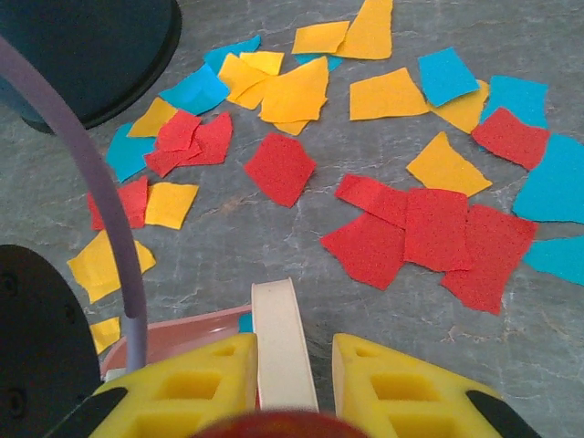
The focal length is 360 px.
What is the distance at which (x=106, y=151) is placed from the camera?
36.8cm

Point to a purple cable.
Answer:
[90,182]

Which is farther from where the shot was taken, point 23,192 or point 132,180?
point 23,192

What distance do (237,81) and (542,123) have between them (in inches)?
10.37

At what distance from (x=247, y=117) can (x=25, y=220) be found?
25.3 cm

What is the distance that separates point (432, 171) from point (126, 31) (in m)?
0.315

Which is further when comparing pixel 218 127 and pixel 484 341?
pixel 218 127

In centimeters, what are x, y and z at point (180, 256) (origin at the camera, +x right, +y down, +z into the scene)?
(-9.7, 3.4, 29.8)

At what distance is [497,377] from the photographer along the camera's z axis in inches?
8.29

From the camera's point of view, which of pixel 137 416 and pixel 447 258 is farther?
pixel 447 258

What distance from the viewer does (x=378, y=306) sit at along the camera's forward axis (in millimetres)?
243

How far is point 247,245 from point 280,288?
0.113m

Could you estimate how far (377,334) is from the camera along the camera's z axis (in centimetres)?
23.7

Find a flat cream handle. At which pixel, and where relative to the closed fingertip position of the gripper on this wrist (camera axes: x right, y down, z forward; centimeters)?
(278, 329), offset (-0.8, 1.7, 6.8)

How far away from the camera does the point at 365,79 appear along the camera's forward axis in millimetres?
316

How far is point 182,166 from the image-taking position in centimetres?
33.3

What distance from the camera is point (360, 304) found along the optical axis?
24.6 cm

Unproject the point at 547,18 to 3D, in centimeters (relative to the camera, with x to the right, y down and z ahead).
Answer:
(20.7, -16.2, 29.1)

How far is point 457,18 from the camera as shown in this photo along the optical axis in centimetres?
31.4

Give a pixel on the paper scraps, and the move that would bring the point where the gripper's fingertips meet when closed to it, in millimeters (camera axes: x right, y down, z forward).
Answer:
(428, 227), offset (93, -27, 158)
